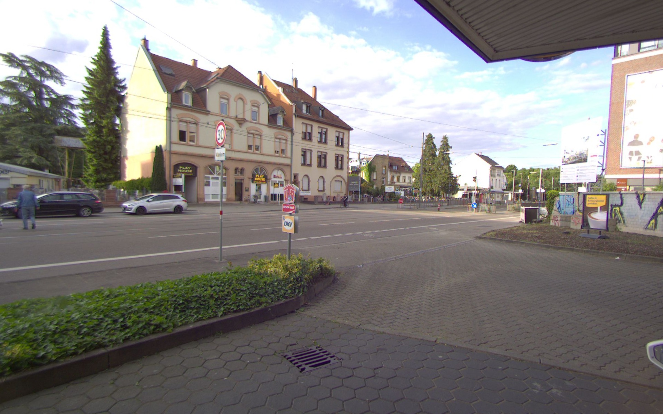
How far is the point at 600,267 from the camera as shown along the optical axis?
296 inches

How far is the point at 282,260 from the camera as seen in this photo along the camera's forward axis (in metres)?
5.88

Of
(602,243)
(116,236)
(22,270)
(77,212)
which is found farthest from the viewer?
(77,212)

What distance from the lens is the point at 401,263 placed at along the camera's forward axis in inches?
331

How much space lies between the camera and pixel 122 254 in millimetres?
9121

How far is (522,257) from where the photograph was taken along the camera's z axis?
898 centimetres

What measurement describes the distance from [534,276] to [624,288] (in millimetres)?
1369

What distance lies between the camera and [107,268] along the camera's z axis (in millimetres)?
7154

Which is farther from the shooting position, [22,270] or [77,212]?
[77,212]

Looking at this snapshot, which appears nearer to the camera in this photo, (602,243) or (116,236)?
(602,243)

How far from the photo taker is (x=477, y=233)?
46.4ft

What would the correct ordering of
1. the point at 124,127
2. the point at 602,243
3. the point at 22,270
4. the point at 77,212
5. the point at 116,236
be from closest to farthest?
1. the point at 22,270
2. the point at 602,243
3. the point at 116,236
4. the point at 77,212
5. the point at 124,127

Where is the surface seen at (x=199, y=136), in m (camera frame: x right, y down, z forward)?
(-13.88, -7.24, 34.95)

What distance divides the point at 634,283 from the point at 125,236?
14032 mm

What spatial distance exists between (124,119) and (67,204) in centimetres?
2219

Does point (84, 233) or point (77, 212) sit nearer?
point (84, 233)

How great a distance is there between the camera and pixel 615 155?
3255 cm

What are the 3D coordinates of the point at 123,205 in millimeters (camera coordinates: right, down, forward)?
(-14687, -290, 23764)

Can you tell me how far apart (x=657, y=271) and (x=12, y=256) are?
14.6 metres

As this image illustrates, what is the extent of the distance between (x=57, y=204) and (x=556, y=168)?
29182 mm

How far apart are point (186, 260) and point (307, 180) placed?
39442 mm

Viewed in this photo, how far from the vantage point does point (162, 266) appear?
7.42 meters

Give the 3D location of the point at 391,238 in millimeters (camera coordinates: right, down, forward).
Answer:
(2229, 1105, 13310)
